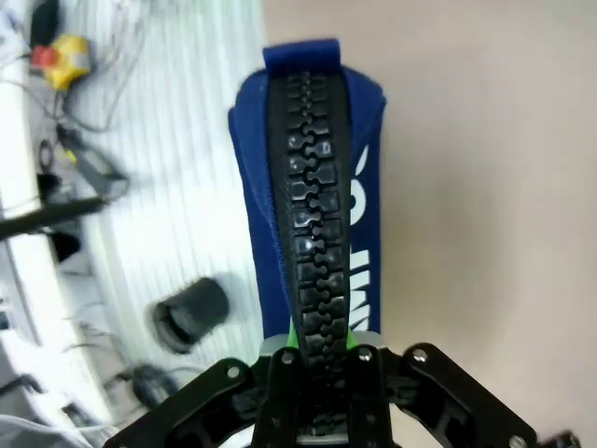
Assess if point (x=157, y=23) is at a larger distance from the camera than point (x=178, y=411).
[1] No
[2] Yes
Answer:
[2]
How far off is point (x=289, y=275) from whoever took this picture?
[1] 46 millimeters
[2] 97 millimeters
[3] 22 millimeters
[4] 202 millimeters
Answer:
[2]
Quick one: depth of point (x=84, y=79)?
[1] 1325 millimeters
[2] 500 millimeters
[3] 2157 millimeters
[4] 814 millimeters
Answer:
[2]
